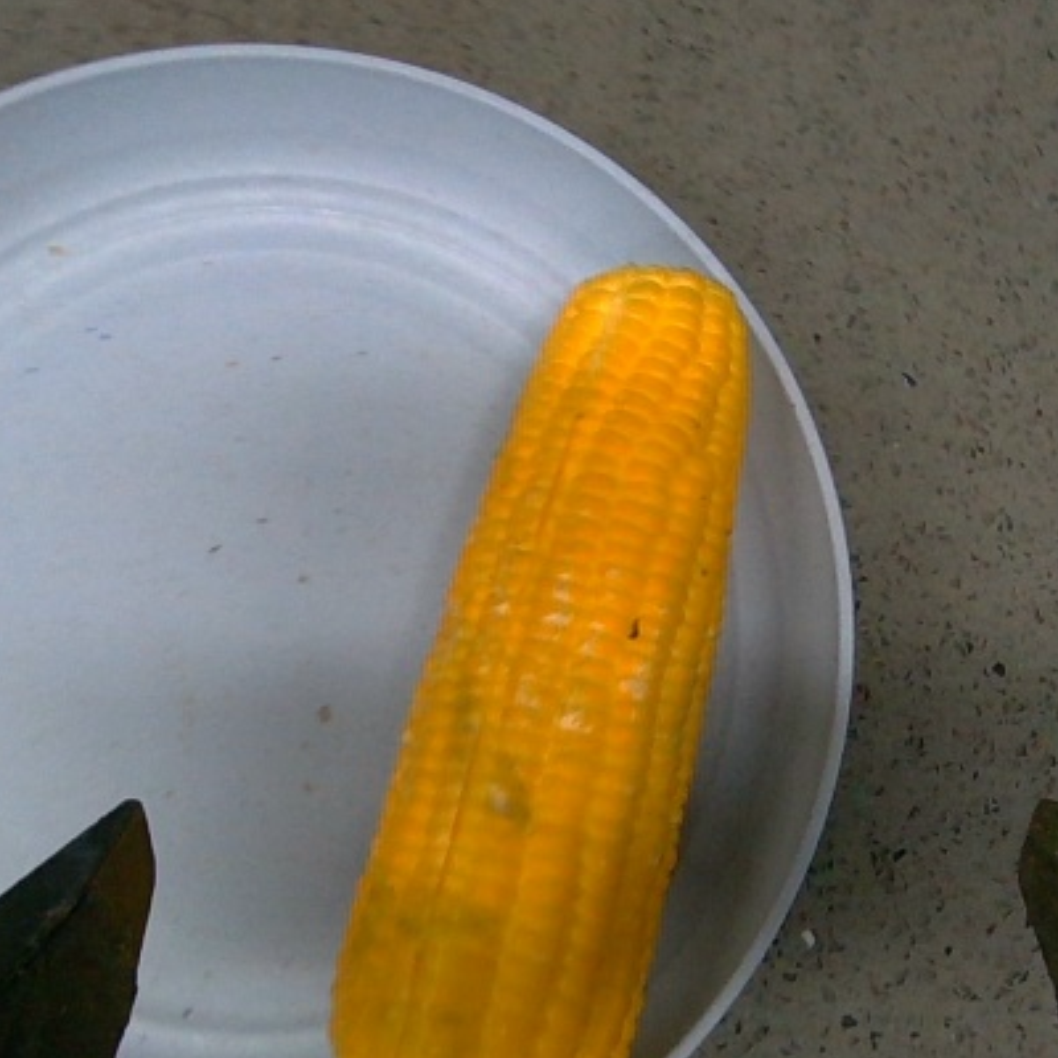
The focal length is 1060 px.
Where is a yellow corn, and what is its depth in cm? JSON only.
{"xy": [559, 699], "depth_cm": 16.7}
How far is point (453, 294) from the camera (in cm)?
22.8
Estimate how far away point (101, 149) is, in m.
0.215
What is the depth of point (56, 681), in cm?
20.7
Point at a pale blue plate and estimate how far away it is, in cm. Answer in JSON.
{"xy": [33, 554], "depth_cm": 21.2}
